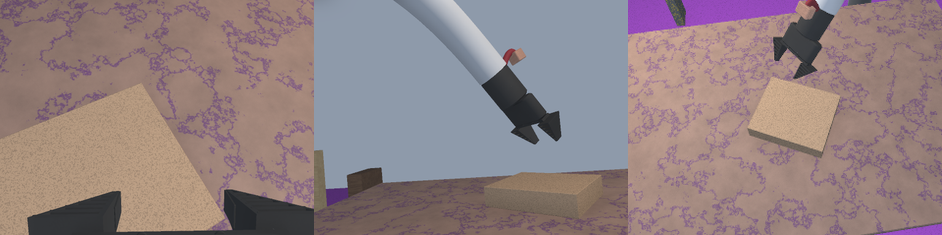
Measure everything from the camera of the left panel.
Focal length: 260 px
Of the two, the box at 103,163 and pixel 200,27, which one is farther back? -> pixel 200,27
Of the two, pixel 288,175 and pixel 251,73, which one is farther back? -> pixel 251,73
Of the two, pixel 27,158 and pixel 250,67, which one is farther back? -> pixel 250,67
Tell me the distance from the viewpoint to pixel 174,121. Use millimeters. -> 359
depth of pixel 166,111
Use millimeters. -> 364
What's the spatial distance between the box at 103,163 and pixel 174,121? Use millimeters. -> 124
